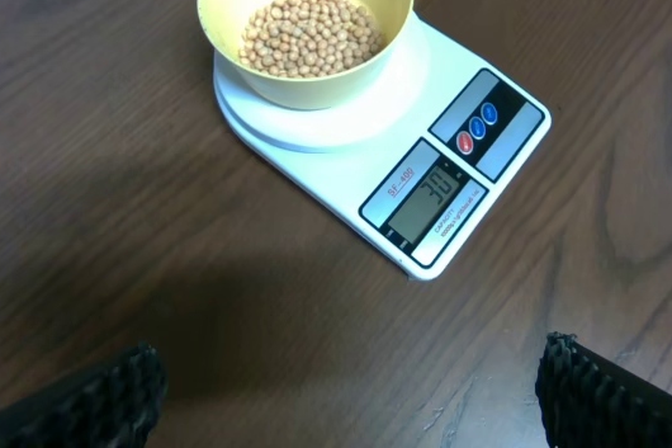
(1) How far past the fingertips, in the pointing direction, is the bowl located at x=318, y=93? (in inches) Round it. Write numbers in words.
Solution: Six inches
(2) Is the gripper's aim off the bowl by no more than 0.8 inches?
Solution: No
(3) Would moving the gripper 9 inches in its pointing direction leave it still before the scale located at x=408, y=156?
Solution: No
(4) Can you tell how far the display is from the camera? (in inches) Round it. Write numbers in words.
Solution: Ten inches
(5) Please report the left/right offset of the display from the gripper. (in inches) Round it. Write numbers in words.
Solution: Two inches to the right
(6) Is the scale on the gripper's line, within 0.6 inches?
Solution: No
